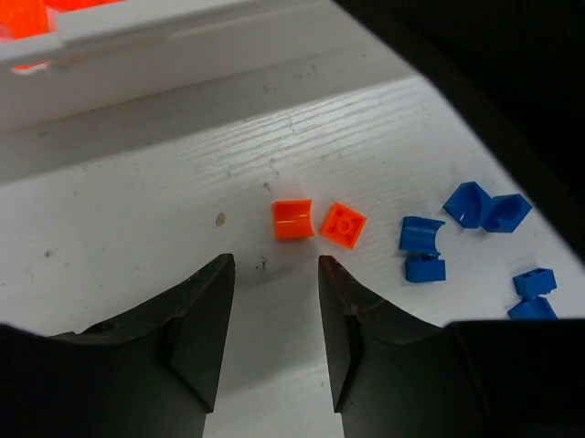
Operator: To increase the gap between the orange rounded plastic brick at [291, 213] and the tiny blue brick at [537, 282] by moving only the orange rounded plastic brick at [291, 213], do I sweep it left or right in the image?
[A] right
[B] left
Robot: [B] left
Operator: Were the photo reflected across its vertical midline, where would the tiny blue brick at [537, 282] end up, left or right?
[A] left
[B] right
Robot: [A] left
